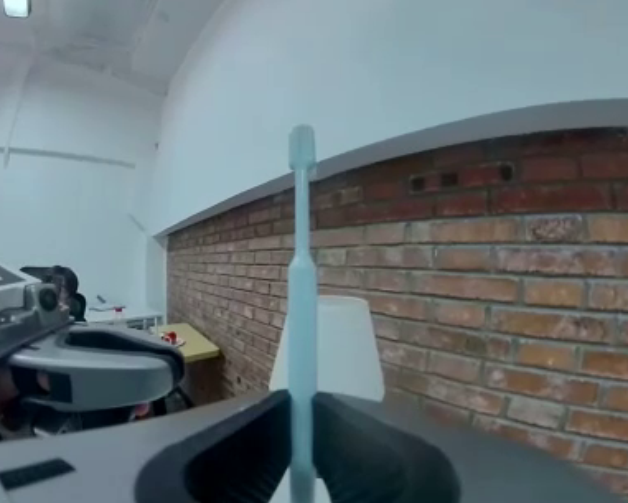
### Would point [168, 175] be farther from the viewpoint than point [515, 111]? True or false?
True

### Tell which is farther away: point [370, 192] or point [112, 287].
Point [112, 287]

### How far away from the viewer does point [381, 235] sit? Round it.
About 0.6 metres

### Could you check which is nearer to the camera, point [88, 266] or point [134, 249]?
Point [88, 266]

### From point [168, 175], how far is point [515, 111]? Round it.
About 1.9 metres

